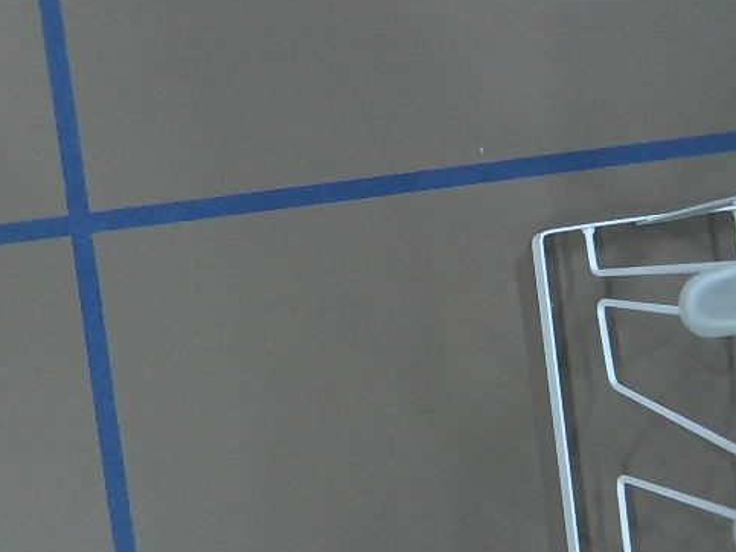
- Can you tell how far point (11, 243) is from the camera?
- Looks like 355 millimeters.
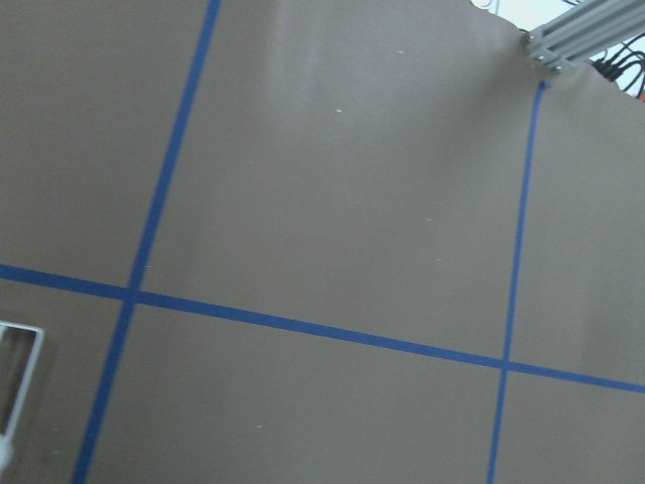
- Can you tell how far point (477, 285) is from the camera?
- Looks like 523 millimeters.
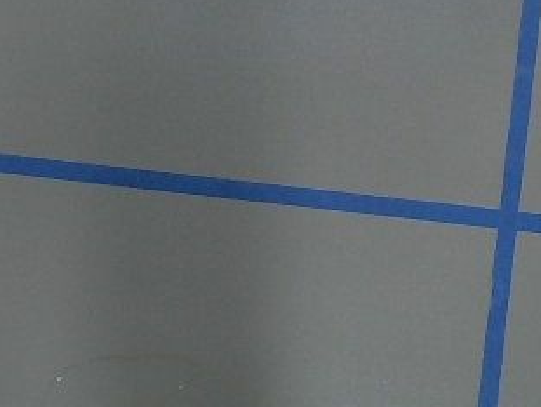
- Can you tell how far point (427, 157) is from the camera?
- Looks like 415 millimeters.
